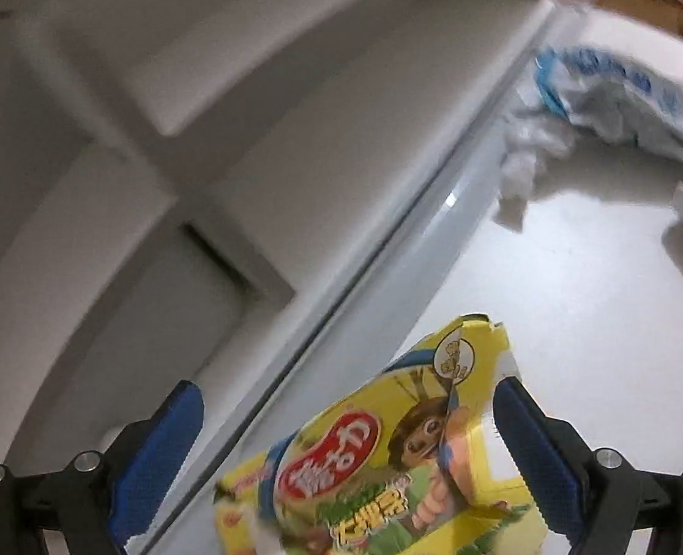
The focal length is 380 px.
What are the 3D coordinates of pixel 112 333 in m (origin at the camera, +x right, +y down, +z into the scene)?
(-0.099, 0.024, 0.140)

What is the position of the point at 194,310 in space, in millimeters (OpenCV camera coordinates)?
(-72, 16, 176)

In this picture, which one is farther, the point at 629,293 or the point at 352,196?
the point at 352,196

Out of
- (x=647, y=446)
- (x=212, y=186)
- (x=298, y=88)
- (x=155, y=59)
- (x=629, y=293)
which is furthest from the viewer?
(x=298, y=88)

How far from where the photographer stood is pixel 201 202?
0.14 meters

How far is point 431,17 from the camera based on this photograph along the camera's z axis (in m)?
0.35

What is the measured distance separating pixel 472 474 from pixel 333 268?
0.420ft

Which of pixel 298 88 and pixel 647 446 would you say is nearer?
pixel 647 446

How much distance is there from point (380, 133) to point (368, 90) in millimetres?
65

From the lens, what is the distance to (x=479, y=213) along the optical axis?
0.662ft

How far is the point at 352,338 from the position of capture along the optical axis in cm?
18.7

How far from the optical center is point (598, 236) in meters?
0.17

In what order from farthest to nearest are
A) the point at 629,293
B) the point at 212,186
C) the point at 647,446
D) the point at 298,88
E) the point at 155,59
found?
the point at 298,88 → the point at 212,186 → the point at 155,59 → the point at 629,293 → the point at 647,446

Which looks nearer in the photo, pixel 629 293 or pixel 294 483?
pixel 294 483

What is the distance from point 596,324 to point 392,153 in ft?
0.55

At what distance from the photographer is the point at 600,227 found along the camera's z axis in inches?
6.81

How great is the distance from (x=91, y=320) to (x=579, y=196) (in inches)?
9.82

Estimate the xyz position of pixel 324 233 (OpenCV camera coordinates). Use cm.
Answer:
(-1.0, -2.6, 22.4)

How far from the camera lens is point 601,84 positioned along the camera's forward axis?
156mm

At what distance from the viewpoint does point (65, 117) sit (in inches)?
6.90

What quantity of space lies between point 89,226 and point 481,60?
32.1 centimetres

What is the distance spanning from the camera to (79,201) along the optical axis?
0.478 feet

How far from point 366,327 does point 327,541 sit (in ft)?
0.34
